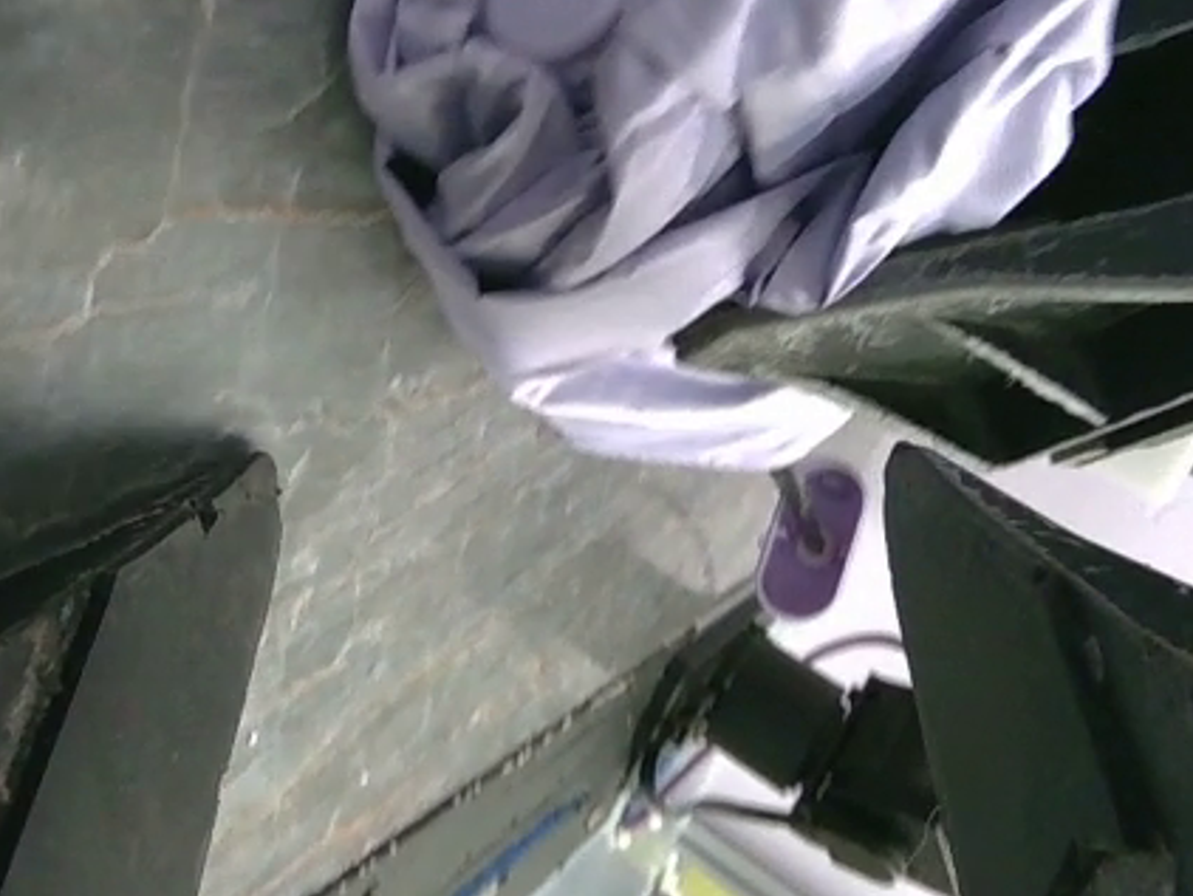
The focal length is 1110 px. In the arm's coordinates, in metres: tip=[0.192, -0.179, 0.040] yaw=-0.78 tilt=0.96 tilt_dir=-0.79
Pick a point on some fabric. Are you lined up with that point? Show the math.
Fabric: at (733, 24)
Going straight down, the gripper lands at: (373, 364)
Error right in the picture ≈ 0.022 m
Error up in the picture ≈ 0.062 m
Picture right, in the arm's axes = (cos(yaw), sin(yaw)) = (cos(-0.78), sin(-0.78)) = (0.711, -0.703)
Picture up, in the arm's axes = (-sin(yaw), cos(yaw)) = (0.703, 0.711)
Move = error right × picture right + error up × picture up = 0.022 × (0.711, -0.703) + 0.062 × (0.703, 0.711) = (0.059, 0.029) m
Target = tip + move = (0.192, -0.179) + (0.059, 0.029) = (0.251, -0.150) m
Distance to move = √(0.059² + 0.029²) = 0.066 m
Lined up (within 0.02 m)? 0.066 ≥ 0.02, so no
